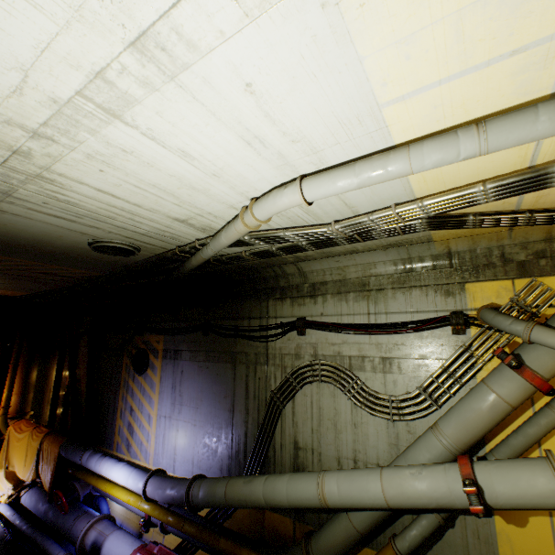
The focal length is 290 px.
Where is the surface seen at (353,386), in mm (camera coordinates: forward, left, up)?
(5641, -1461, -2091)

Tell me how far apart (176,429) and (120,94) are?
8362 millimetres

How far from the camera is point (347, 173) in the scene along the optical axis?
2.65m

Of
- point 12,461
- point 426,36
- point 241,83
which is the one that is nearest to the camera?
point 426,36

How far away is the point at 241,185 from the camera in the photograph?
3.24m

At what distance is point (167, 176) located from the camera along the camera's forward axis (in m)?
3.07

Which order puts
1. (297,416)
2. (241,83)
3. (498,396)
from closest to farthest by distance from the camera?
(241,83) < (498,396) < (297,416)

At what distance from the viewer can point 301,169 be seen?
292 cm

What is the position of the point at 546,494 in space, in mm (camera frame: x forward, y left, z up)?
(3182, -2949, -2374)

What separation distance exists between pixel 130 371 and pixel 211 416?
3882mm

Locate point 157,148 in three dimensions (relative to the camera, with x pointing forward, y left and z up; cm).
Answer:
(263, 107, 115)

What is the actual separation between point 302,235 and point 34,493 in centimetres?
1212

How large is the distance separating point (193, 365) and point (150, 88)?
740 cm

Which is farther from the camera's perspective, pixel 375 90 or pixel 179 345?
pixel 179 345

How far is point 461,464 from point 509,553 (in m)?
1.86

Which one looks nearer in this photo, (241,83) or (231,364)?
(241,83)

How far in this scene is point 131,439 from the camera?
29.9 feet

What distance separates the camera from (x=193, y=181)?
3.17 m

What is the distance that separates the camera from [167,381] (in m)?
8.69

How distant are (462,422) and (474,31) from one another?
176 inches

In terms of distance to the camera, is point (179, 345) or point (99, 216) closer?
point (99, 216)

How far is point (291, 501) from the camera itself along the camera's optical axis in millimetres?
4752

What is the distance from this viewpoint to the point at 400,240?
496cm
